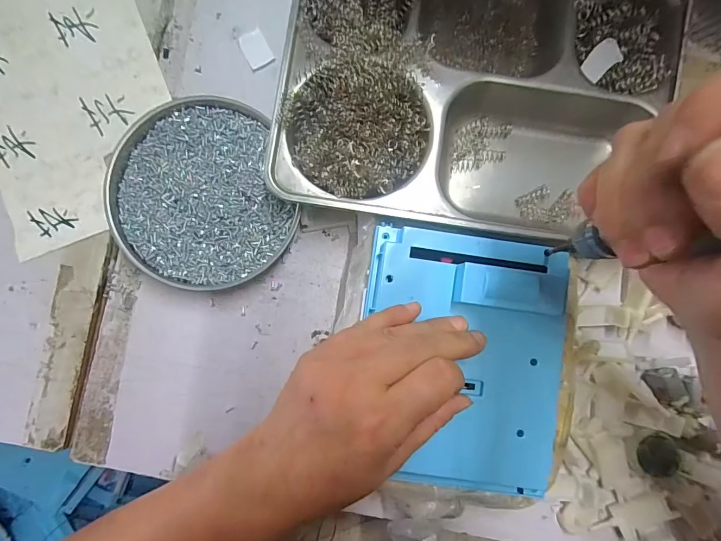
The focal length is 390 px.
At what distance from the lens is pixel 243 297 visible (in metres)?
0.293

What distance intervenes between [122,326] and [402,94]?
0.873ft

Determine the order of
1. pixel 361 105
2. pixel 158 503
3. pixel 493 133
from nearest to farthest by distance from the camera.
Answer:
pixel 158 503
pixel 361 105
pixel 493 133

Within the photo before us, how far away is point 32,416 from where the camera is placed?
0.869 ft

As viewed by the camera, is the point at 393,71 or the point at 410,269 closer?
the point at 410,269

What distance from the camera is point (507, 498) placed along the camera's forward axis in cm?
25.9

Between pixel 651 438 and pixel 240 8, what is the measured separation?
452mm

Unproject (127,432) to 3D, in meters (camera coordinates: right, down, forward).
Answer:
(-0.174, 0.121, 0.278)

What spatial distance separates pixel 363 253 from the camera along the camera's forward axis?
26.2 centimetres

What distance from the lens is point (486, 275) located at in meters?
0.241

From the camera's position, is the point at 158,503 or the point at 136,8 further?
the point at 136,8

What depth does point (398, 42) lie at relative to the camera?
0.280 meters

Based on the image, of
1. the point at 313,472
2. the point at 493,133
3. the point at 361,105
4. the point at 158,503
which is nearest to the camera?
the point at 313,472

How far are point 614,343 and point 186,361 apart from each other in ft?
1.074

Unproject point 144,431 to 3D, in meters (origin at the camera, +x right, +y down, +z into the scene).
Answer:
(-0.161, 0.120, 0.277)

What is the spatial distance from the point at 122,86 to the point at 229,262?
156 millimetres

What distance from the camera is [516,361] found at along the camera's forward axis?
246 millimetres

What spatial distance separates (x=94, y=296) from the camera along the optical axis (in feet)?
0.910

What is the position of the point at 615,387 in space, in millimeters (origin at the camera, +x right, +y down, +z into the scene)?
(190, 88, 297)

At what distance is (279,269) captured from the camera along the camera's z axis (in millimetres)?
298

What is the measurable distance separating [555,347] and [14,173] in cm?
40.3

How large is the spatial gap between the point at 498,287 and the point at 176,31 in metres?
0.311

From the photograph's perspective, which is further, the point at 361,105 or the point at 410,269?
the point at 361,105
